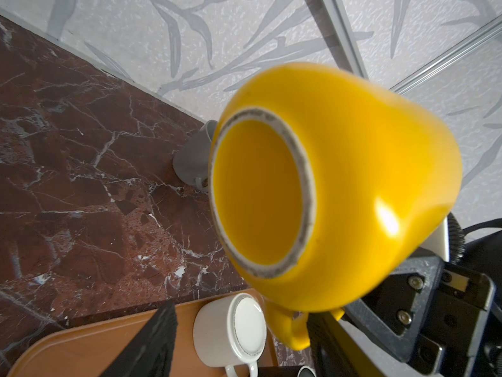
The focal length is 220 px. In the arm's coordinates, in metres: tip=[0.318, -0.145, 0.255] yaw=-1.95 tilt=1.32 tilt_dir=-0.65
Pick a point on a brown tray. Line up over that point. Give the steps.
Brown tray: at (72, 355)
Spot straight below the gripper: (66, 366)
Offset right in the image ≈ 0.002 m
Offset up in the image ≈ 0.009 m
Image right, in the arm's axes = (cos(yaw), sin(yaw)) = (cos(-1.95), sin(-1.95)) = (-0.370, -0.929)
Image up, in the arm's axes = (-sin(yaw), cos(yaw)) = (0.929, -0.370)
Move = offset right × image right + offset up × image up = 0.002 × (-0.370, -0.929) + 0.009 × (0.929, -0.370) = (0.008, -0.005) m
Target = tip + move = (0.318, -0.145) + (0.008, -0.005) = (0.326, -0.150) m
Distance to move = √(0.008² + (-0.005)²) = 0.009 m
Lined up before moving (within 0.02 m)? 0.009 < 0.02, so yes
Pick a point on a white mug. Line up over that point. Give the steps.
White mug: at (229, 330)
Spot straight below the gripper: (66, 366)
Offset right in the image ≈ 0.150 m
Offset up in the image ≈ 0.039 m
Image right, in the arm's axes = (cos(yaw), sin(yaw)) = (cos(-1.95), sin(-1.95)) = (-0.370, -0.929)
Image up, in the arm's axes = (-sin(yaw), cos(yaw)) = (0.929, -0.370)
Move = offset right × image right + offset up × image up = 0.150 × (-0.370, -0.929) + 0.039 × (0.929, -0.370) = (-0.019, -0.154) m
Target = tip + move = (0.318, -0.145) + (-0.019, -0.154) = (0.299, -0.299) m
Distance to move = √((-0.019)² + (-0.154)²) = 0.155 m
Lined up before moving (within 0.02 m)? 0.155 ≥ 0.02, so no
